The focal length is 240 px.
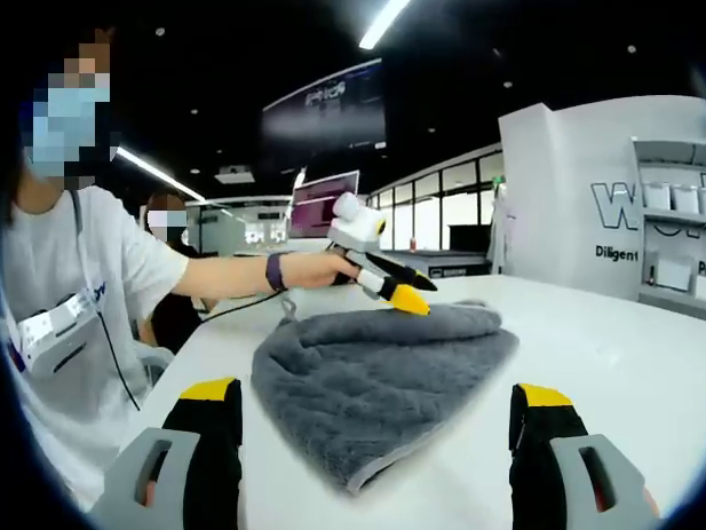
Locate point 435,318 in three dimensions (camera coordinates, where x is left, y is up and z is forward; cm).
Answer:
(-10.9, -7.1, 30.2)

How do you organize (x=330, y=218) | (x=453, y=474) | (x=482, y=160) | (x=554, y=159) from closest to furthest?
(x=453, y=474)
(x=330, y=218)
(x=554, y=159)
(x=482, y=160)

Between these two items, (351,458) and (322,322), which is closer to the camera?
(351,458)

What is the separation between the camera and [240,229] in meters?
5.717

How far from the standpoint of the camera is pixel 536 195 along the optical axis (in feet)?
6.475

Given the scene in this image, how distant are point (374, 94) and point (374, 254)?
0.564 m

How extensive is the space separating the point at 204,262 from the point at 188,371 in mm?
213

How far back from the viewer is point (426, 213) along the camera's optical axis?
497.7 cm

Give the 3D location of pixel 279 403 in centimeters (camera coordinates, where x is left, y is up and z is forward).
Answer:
(7.0, -12.6, 19.0)

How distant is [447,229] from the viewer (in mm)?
4338

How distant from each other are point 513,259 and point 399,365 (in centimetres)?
268.7

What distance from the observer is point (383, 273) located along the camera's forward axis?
1.042 feet

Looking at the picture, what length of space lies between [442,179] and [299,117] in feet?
14.053

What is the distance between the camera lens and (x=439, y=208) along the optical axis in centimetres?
456.0

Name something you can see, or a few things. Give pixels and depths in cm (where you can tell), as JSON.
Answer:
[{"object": "table", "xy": [632, 368]}, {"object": "white shirt", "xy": [48, 259]}, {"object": "towel", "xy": [380, 373], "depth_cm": 24.2}]

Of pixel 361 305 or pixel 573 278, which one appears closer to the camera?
pixel 361 305

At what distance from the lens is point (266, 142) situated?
2.976 feet

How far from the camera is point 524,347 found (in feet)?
0.931
